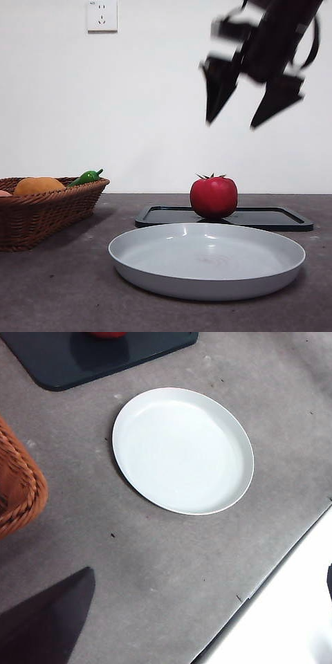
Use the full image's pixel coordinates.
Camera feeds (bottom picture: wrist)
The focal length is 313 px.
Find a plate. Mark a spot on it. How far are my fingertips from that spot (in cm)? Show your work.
Where the fingertips would meet: pixel (214, 573), depth ≈ 12.3 cm
Plate: pixel (183, 449), depth ≈ 41.6 cm
Forward = object depth − fingertip depth = 41.6 − 12.3 = 29.3 cm
Right of the fingertips ≈ -4.0 cm
Down from the fingertips ≈ -9.4 cm
Total distance = √(forward² + right² + down²) = √(29.3² + (-4.0)² + (-9.4)²) = 31.0 cm
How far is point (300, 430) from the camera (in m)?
0.522
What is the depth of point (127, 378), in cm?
43.4
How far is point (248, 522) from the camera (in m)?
0.412
